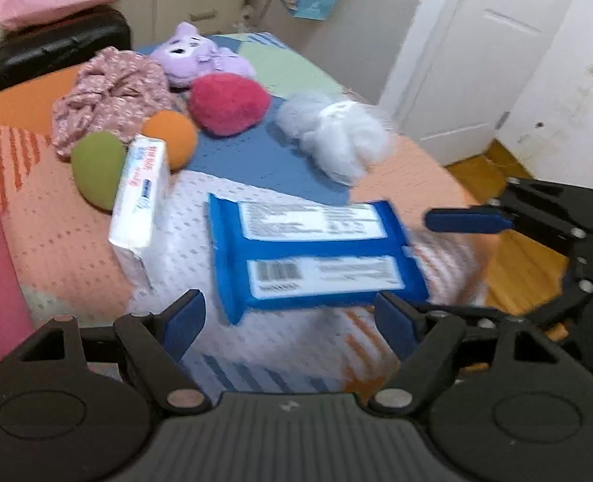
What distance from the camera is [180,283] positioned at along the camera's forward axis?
7.70 inches

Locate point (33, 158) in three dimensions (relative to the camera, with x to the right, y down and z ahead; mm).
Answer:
(-206, -60, 216)

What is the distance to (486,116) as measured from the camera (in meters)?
1.255

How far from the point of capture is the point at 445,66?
0.837m

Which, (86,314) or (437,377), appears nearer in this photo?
(437,377)

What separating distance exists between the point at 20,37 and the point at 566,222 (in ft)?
3.212

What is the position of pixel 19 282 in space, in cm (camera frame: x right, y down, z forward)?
(-16.6, 2.9, 16.5)

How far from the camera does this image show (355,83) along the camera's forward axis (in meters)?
0.870

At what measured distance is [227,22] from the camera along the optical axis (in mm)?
1064

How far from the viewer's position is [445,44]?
0.762 metres

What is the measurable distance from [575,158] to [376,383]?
165.9 cm

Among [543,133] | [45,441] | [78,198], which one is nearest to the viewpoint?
[45,441]

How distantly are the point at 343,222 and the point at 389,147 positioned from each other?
3.02 inches

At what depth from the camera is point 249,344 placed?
0.607 ft

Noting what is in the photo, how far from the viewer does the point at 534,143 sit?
1.357m

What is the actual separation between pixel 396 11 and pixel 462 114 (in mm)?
596

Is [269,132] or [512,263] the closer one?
[269,132]

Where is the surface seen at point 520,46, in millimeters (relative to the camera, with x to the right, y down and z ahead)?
(826, -684, 953)

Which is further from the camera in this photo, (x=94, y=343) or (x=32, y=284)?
(x=32, y=284)

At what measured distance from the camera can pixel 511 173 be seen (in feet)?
4.974

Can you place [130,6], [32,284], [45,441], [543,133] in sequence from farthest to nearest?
[543,133], [130,6], [32,284], [45,441]

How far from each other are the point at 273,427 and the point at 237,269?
5.33 inches

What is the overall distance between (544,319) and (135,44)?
3.859ft
